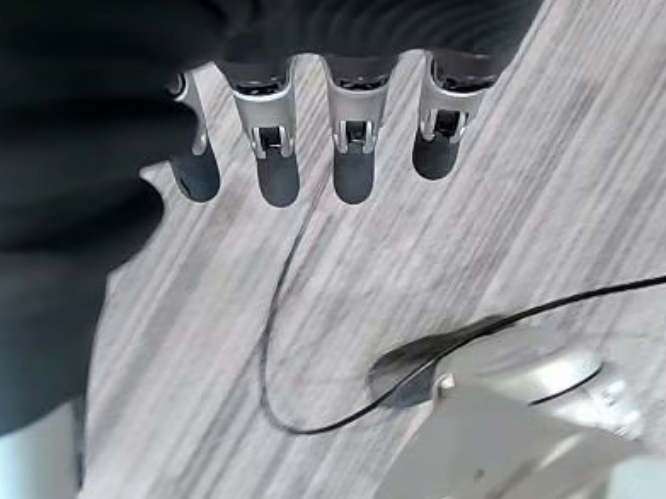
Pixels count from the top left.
For this photo, is the spot at pixel (498, 145) or the spot at pixel (74, 411) closer to the camera? Answer in a sentence. -> The spot at pixel (74, 411) is closest.
Need to know the nearer one: the spot at pixel (179, 140) or the spot at pixel (259, 346). Answer in a sentence. -> It's the spot at pixel (179, 140).
Answer this for the image: the spot at pixel (143, 118) closer to the camera than the spot at pixel (603, 464)? -> yes
The spot at pixel (520, 5) — depth? Roughly is fine. Tell me briefly. -> Maybe 8 cm.
